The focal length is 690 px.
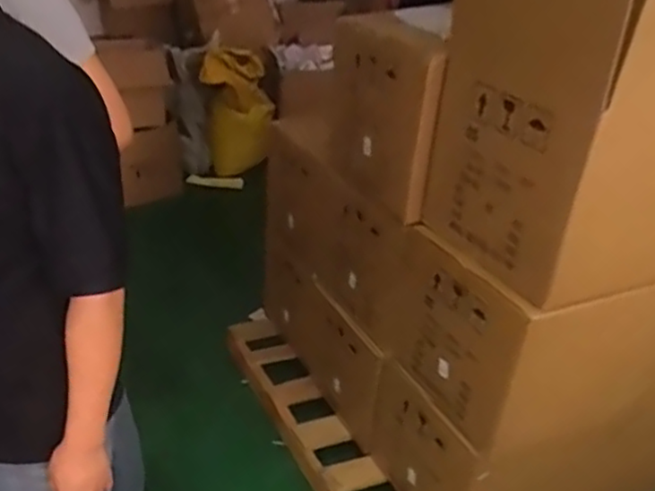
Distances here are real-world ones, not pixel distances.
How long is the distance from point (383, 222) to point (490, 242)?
0.333 m

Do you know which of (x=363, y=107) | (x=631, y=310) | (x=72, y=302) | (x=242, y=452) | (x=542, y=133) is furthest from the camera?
(x=242, y=452)

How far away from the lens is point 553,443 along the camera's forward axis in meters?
1.561

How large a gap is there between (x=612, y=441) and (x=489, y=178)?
71.6 centimetres

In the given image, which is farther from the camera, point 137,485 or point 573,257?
point 137,485

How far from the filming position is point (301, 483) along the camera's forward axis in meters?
1.995

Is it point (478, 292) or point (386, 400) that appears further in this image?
point (386, 400)

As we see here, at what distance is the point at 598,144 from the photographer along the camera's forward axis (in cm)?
117.5

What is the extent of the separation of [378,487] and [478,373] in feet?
1.951

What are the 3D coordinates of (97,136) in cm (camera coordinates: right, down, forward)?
(-29.1, -13.7, 85.1)

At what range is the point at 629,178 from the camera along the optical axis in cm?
122.0

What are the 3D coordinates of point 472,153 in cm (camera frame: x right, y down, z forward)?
(26.5, -16.7, 143.2)

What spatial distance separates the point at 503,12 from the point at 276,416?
1311mm

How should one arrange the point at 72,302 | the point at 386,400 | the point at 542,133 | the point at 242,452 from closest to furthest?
1. the point at 72,302
2. the point at 542,133
3. the point at 386,400
4. the point at 242,452

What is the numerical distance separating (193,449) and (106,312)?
1.262 meters

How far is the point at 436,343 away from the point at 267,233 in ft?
3.106

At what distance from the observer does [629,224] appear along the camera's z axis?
1.275 metres

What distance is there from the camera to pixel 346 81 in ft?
5.632

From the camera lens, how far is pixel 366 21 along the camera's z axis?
1.644 metres

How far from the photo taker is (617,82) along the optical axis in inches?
44.94

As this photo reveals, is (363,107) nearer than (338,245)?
Yes

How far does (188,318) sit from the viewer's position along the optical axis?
7.738 feet

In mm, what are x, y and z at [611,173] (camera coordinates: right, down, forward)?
(430, -103, 1207)
